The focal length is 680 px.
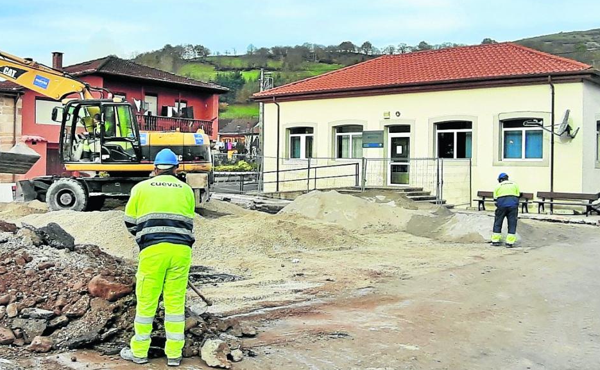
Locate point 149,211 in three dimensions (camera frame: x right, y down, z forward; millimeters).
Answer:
(-1326, 230, 5926)

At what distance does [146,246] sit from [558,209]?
18368 millimetres

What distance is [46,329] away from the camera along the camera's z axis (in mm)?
6186

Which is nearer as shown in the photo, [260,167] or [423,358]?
[423,358]

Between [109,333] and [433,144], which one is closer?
[109,333]

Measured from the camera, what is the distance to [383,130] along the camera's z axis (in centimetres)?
2491

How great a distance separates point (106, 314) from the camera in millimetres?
6353

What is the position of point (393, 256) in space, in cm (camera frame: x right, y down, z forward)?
(180, 138, 1316)

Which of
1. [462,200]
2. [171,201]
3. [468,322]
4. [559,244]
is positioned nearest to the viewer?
[171,201]

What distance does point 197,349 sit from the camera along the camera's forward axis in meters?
6.09

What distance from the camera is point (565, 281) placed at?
10847 millimetres

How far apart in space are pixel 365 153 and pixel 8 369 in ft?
67.7

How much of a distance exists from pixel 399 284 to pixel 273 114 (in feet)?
59.7

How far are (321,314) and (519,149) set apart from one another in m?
16.3

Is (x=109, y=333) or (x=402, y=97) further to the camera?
(x=402, y=97)

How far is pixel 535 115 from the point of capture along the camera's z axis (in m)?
21.9

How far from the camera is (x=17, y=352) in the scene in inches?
231

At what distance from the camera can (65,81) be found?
17.0 m

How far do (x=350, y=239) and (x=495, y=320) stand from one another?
6690mm

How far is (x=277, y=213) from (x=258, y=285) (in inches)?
352

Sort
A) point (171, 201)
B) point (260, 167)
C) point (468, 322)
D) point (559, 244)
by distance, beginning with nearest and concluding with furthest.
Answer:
point (171, 201) < point (468, 322) < point (559, 244) < point (260, 167)

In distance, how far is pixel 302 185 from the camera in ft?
84.3

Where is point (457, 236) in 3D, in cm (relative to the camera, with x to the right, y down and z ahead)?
(365, 120, 1592)
